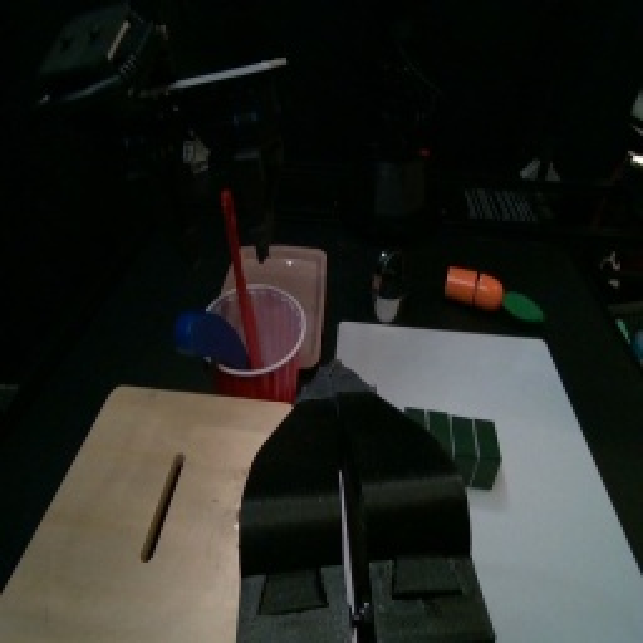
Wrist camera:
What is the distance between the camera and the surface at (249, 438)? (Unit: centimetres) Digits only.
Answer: 19.2
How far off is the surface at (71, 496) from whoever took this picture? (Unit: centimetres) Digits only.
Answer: 17.3
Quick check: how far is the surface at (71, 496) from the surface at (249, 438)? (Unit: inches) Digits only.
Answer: 3.2
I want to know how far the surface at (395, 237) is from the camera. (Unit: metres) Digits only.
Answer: 0.471
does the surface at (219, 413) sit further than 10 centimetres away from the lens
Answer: Yes
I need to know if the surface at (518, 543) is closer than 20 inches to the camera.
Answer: Yes
